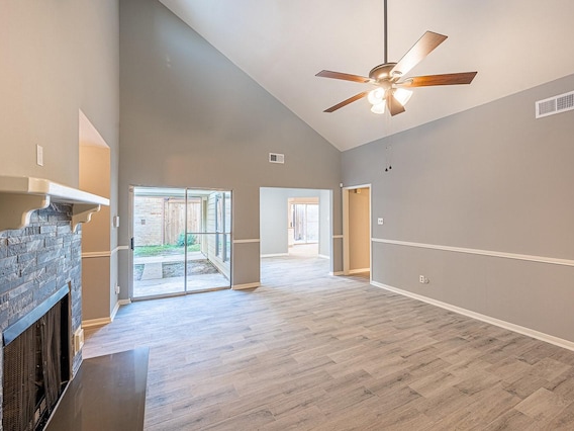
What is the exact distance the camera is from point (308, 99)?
17.1 ft

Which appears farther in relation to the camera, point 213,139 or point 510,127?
point 213,139

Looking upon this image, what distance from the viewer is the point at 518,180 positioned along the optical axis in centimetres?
343

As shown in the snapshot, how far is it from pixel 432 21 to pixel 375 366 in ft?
12.8

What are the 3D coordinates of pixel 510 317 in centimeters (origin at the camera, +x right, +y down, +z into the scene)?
(301, 137, 352)

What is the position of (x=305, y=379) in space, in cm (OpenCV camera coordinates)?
(17, 155, 242)

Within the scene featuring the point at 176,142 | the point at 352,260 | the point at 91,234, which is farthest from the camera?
the point at 352,260

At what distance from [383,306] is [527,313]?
1790mm

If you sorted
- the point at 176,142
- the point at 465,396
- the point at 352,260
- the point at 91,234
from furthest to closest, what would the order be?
the point at 352,260 → the point at 176,142 → the point at 91,234 → the point at 465,396

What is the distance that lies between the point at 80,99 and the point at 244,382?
301 cm

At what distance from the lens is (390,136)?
17.0 ft

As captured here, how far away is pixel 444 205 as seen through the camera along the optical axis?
169 inches

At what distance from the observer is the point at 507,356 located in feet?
9.38

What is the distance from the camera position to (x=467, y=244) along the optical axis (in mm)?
4003

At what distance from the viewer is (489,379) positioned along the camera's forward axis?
96.5 inches

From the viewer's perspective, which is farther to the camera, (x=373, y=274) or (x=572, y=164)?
(x=373, y=274)

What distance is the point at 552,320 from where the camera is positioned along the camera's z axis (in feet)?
10.4

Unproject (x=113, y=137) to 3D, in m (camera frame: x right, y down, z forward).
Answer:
(-2.71, -1.22, 3.92)

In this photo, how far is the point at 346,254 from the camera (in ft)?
21.6

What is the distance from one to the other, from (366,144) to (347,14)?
2.77 m

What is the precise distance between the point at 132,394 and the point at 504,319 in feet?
14.8

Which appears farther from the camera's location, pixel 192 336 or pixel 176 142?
pixel 176 142

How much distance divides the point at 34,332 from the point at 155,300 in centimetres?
309
